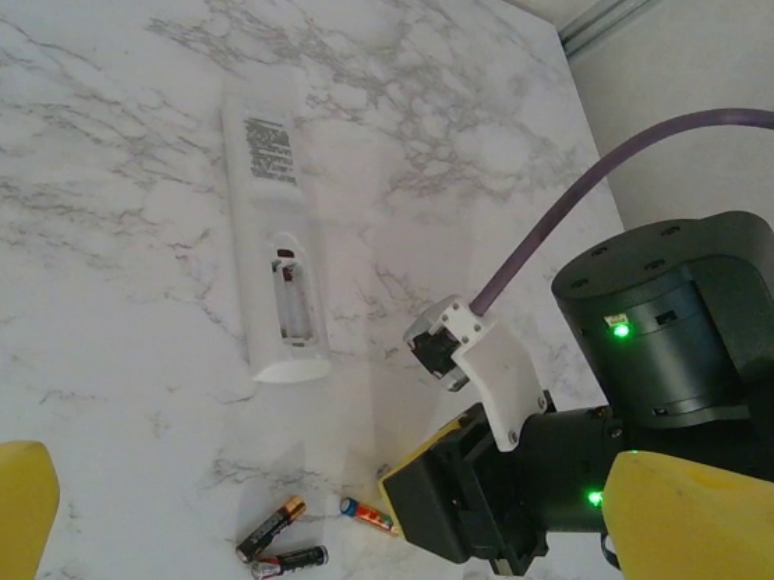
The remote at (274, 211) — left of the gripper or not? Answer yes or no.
yes
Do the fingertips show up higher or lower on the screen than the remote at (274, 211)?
lower
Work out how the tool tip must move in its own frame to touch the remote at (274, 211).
left 3.7 centimeters, then down 4.0 centimeters, then forward 24.5 centimeters
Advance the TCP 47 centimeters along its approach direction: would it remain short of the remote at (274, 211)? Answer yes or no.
no
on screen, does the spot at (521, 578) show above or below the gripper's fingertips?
below
